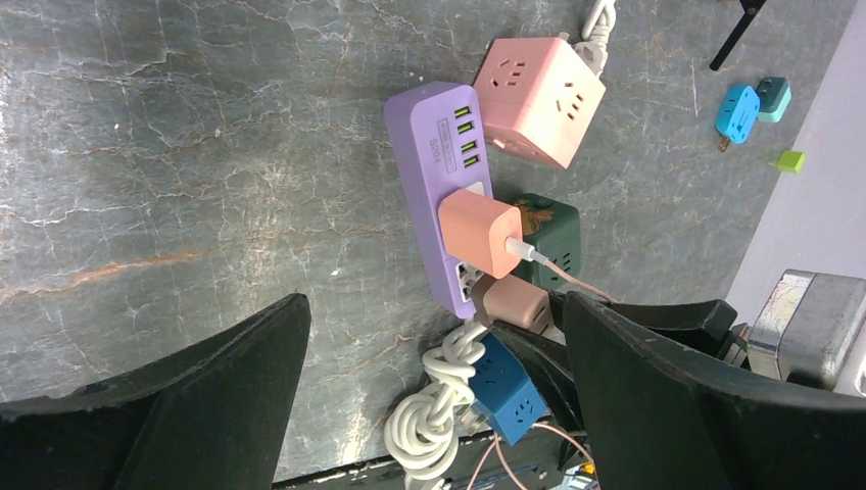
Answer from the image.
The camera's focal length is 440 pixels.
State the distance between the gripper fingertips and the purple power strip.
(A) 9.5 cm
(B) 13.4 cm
(B)

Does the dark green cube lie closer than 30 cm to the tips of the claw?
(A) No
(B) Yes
(B)

